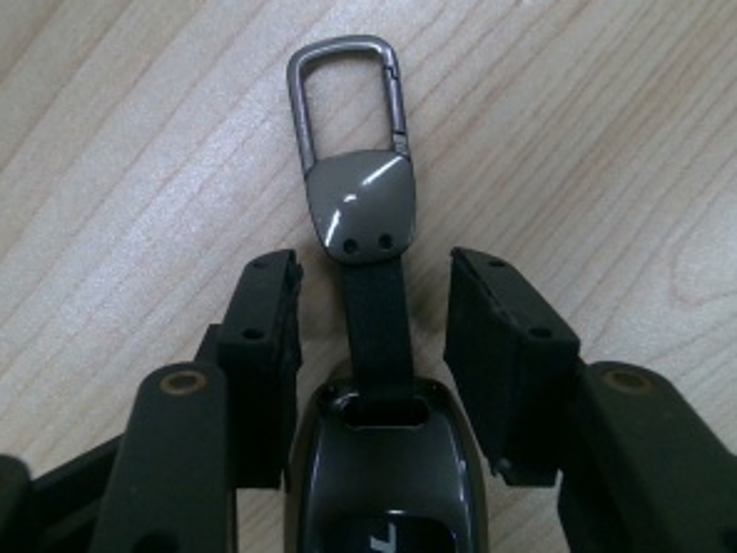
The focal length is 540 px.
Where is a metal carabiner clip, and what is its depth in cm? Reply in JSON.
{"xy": [359, 185], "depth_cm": 10.1}
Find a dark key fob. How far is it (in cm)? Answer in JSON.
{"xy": [387, 494], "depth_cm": 10.2}
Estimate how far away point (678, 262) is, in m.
0.11
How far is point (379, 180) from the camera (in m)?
0.10
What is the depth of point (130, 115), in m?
0.11
